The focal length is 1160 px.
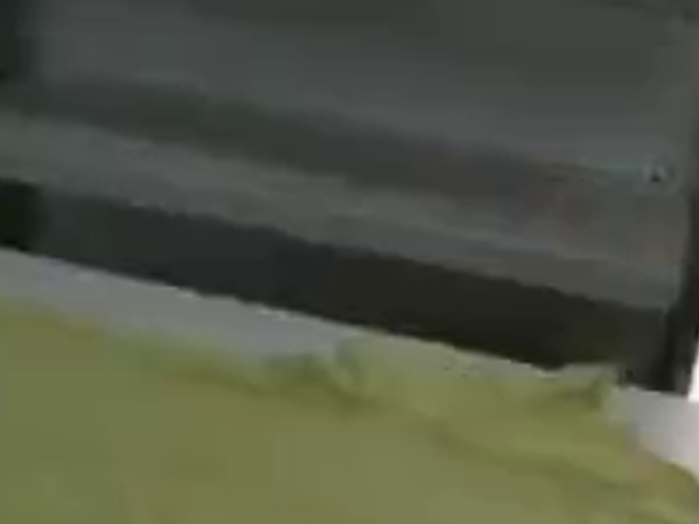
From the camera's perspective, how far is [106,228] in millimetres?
1604

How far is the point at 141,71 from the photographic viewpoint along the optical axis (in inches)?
62.24

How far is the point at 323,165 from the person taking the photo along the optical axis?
1.32 metres

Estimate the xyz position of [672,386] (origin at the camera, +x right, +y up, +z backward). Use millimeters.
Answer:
(286, -109, -1001)

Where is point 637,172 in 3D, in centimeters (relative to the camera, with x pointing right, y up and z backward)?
(35.3, 10.8, -141.5)

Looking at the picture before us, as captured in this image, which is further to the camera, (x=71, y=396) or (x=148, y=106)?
(x=148, y=106)

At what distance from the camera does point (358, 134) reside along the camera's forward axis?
147.7 centimetres

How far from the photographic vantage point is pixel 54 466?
19.07 inches

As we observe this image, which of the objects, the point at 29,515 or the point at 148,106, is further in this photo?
the point at 148,106

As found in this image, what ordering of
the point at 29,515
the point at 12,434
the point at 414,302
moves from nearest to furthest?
the point at 29,515 → the point at 12,434 → the point at 414,302

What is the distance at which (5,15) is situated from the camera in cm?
157.5

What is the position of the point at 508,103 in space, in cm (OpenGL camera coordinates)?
(19.7, 19.1, -144.5)

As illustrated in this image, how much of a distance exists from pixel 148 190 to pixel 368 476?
0.77m

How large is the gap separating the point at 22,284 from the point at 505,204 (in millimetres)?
662

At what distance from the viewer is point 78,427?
52.2cm

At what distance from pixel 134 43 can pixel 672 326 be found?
864 mm

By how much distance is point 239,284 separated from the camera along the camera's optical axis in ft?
5.12

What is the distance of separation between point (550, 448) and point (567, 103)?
36.74 inches

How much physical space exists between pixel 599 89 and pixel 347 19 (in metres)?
0.32

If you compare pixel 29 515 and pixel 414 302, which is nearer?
pixel 29 515

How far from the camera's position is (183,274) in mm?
1582

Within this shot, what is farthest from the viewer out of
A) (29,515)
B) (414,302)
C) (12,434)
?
(414,302)

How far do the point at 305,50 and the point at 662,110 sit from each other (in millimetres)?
448
